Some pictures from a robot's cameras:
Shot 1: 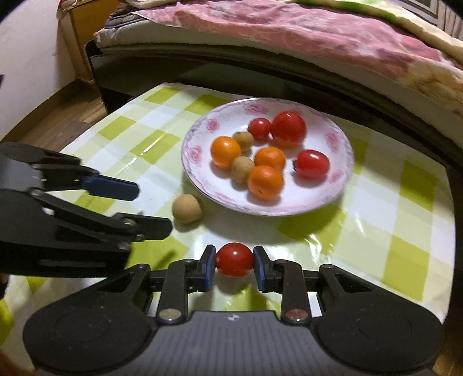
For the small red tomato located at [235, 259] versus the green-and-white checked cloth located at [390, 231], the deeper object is the green-and-white checked cloth.
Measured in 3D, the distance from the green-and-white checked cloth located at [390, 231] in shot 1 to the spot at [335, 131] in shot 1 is 12.9 cm.
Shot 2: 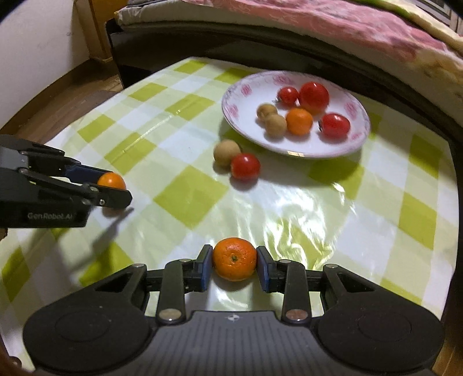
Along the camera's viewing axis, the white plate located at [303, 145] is 22.9 cm out.
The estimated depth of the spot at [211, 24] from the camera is 34.5 cm.
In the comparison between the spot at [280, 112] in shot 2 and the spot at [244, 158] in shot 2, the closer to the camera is the spot at [244, 158] in shot 2.
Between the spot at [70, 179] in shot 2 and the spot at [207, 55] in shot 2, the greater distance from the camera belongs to the spot at [207, 55] in shot 2.
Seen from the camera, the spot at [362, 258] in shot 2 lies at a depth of 16.0 cm.
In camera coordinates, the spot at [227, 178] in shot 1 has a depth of 22.4 cm.
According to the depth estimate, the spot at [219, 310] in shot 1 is 15.5 cm from the camera.
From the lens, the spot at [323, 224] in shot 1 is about 19.1 cm away.
